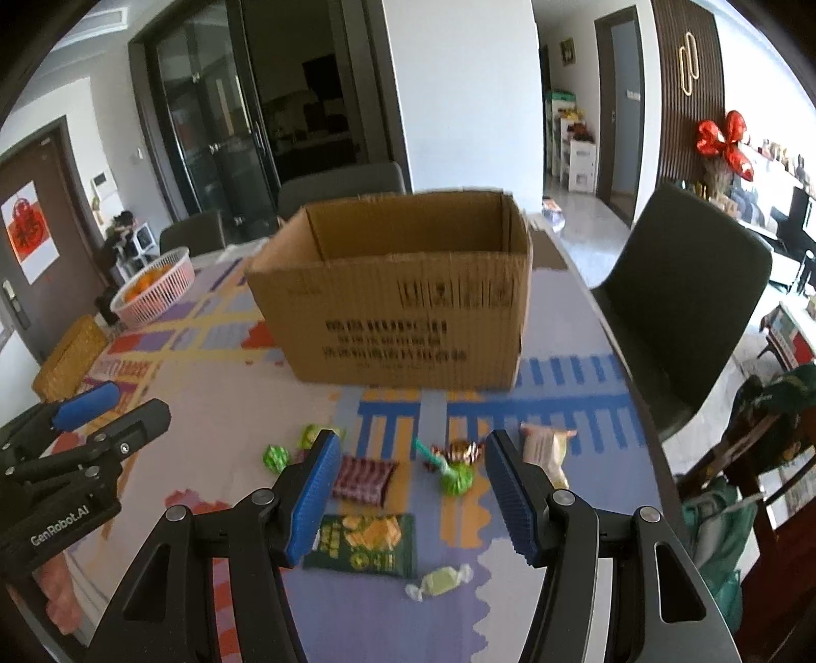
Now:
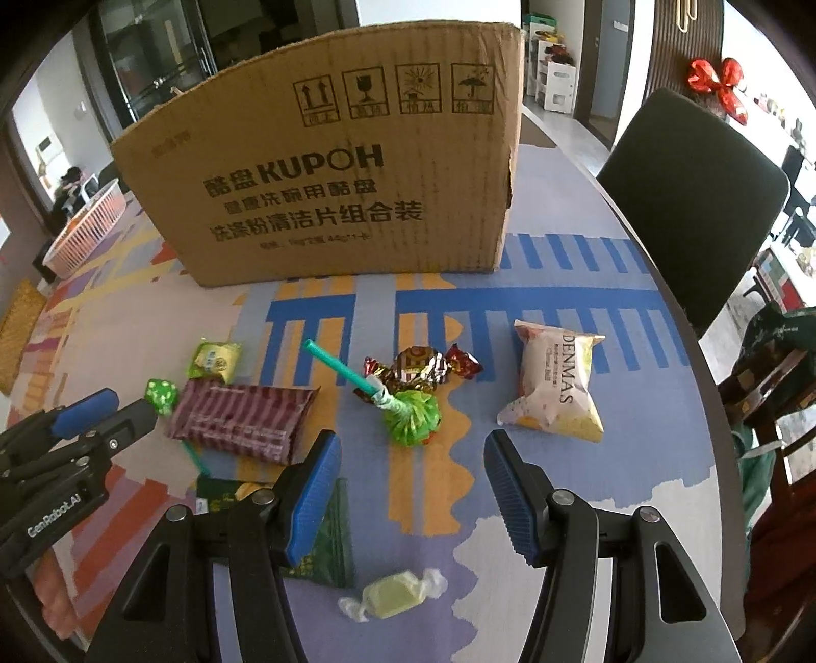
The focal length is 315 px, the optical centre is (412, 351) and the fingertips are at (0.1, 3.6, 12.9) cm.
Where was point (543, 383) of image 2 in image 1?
[533, 462]
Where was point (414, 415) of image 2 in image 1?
[459, 477]
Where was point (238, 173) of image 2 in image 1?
[352, 322]
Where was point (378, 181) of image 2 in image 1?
[442, 340]
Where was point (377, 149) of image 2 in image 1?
[444, 323]
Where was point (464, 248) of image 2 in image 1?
[491, 377]
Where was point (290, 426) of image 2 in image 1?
[381, 483]
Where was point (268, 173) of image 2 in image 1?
[373, 325]
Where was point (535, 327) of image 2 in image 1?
[533, 428]
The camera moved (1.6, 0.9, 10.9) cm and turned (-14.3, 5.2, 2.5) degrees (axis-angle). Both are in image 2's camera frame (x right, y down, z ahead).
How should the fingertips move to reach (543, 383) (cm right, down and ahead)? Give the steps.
Match in image 1: (533, 462)
Lens distortion: too large to triangulate
Depth by eye ≈ 12.6 cm
Right of the camera ≈ 5.6 cm
Down from the camera ≈ 1.4 cm
Offset = (right, down, depth) - fingertips = (5.6, 1.4, 12.6) - (0.1, 3.6, 12.9) = (5.5, -2.2, -0.3) cm
Between the fingers? no
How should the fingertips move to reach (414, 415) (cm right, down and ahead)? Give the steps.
Match in image 1: (459, 477)
Lens distortion: too large to triangulate
Depth by eye ≈ 12.9 cm
Right of the camera = (x - centre x) × depth / focal length = (414 - 412) × 12.9 / 315 = 0.1 cm
Down from the camera = (y - centre y) × depth / focal length = (415 - 351) × 12.9 / 315 = 2.6 cm
Offset = (right, down, depth) - fingertips = (0.1, 2.6, 12.9) - (0.1, 3.6, 12.9) = (0.0, -1.0, 0.0) cm
Between the fingers? yes
